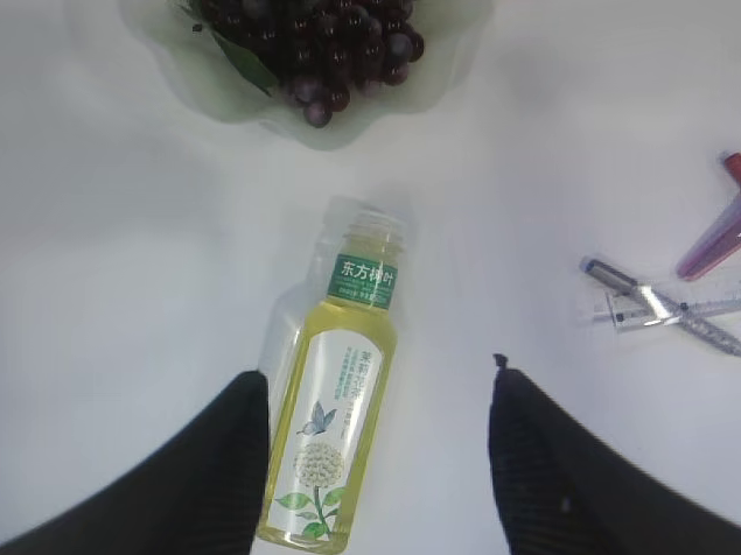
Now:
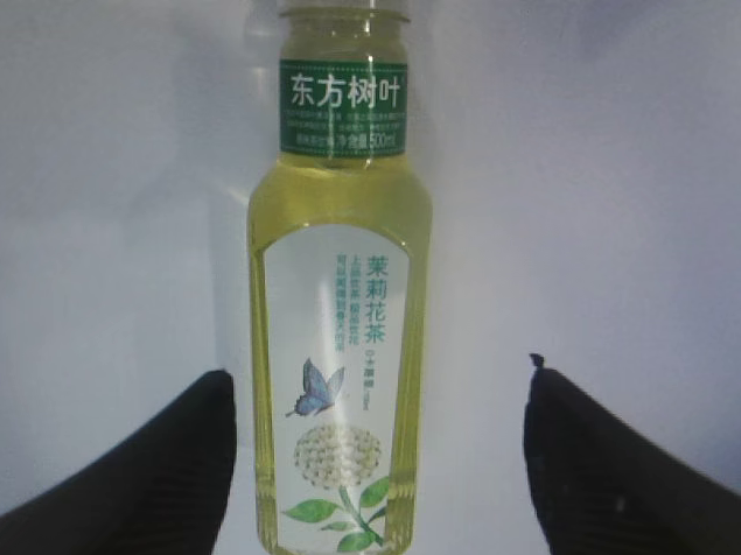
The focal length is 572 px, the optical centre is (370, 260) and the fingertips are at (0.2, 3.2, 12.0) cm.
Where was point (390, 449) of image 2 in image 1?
[349, 469]
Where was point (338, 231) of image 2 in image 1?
[351, 335]
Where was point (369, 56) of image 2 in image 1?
[381, 260]
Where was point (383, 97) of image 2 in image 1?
[384, 280]
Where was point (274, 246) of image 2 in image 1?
[317, 336]
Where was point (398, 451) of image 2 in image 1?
[352, 474]
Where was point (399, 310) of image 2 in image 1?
[371, 384]
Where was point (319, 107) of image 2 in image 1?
[354, 277]
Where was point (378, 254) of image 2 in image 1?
[367, 351]
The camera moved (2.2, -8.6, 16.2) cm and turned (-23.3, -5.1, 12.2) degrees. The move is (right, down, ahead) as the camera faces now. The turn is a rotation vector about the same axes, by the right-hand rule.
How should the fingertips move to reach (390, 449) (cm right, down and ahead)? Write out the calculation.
In image 1: (349, 469)
Lens distortion: small
With the camera's turn undone = (349, 469) rotated by (23.3, 5.1, -12.2) degrees = (418, 224)
Disparity in y = 224 - 449 = -225 px
Pixels from centre = 224 - 260 = -36 px
Depth = (focal length · move down - pixels from centre · move ahead) / disparity = (572 · (-8.6) - (-36) · 16.2) / (-225) = (-4919.2 - (-583.2)) / (-225) = -4336 / (-225) = 19.3 cm
Right of the camera = (x - centre x) · depth / focal length = (390 - 370) · 19.3 / 572 = 0.7 cm
Down from the camera = (y - centre y) · depth / focal length = (449 - 260) · 19.3 / 572 = 6.4 cm
Offset = (right, down, depth) - fingertips = (0.7, 6.4, 19.3) - (0.2, 3.2, 12.0) = (0.5, 3.2, 7.3) cm
Between the fingers? no
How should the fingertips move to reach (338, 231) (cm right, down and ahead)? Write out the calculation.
In image 1: (351, 335)
Lens distortion: small
With the camera's turn undone = (351, 335) rotated by (23.3, 5.1, -12.2) degrees = (394, 96)
Disparity in y = 96 - 231 = -135 px
Pixels from centre = 96 - 260 = -164 px
Depth = (focal length · move down - pixels from centre · move ahead) / disparity = (572 · (-8.6) - (-164) · 16.2) / (-135) = (-4919.2 - (-2656.8)) / (-135) = -2262.4 / (-135) = 16.8 cm
Right of the camera = (x - centre x) · depth / focal length = (338 - 370) · 16.8 / 572 = -0.9 cm
Down from the camera = (y - centre y) · depth / focal length = (231 - 260) · 16.8 / 572 = -0.9 cm
Offset = (right, down, depth) - fingertips = (-0.9, -0.9, 16.8) - (0.2, 3.2, 12.0) = (-1.1, -4.1, 4.8) cm
Between the fingers? no
